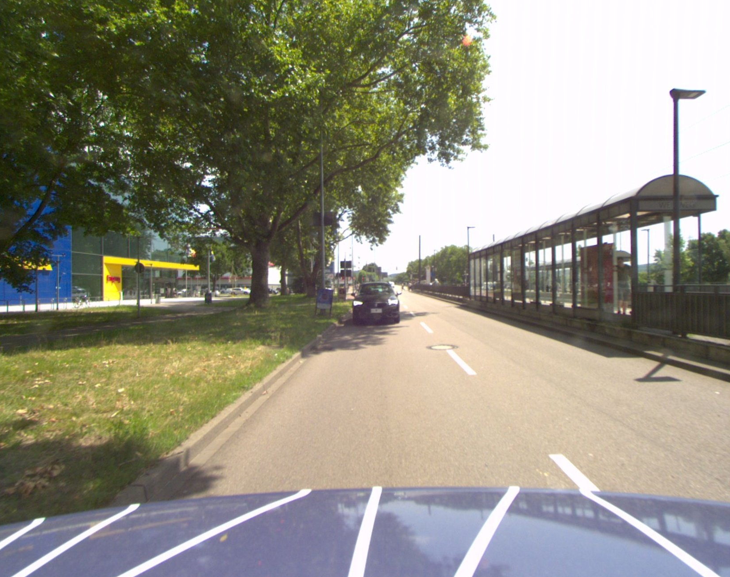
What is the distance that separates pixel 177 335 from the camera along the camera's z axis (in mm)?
11835

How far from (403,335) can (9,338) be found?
14485 mm

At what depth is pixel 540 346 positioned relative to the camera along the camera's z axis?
942 cm

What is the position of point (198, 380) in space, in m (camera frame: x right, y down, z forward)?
(-2.61, 1.45, 6.48)

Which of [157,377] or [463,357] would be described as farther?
[463,357]

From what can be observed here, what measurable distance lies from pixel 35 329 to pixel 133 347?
12582 mm

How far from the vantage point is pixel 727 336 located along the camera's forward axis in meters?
6.12

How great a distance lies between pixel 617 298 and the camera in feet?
30.1

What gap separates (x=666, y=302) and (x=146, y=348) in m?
11.2

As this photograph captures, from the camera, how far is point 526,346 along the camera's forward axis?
9.63m

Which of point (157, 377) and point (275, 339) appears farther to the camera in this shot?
point (275, 339)

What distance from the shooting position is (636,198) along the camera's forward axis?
338 inches

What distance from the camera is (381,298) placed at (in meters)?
16.4

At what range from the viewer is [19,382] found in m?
6.23

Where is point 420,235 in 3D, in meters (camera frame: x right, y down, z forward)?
(8.90, -8.33, 63.35)

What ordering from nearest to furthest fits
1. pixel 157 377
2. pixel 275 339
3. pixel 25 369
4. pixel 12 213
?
pixel 157 377
pixel 25 369
pixel 275 339
pixel 12 213

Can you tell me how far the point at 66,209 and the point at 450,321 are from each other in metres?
24.5

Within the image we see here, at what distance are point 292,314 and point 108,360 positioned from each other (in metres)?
10.6

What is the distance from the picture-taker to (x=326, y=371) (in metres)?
7.84

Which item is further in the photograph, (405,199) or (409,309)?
(405,199)

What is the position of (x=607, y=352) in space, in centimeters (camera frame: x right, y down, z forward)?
(510, 133, 831)

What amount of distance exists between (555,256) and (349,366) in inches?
318

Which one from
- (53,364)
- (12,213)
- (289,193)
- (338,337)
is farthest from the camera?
(12,213)
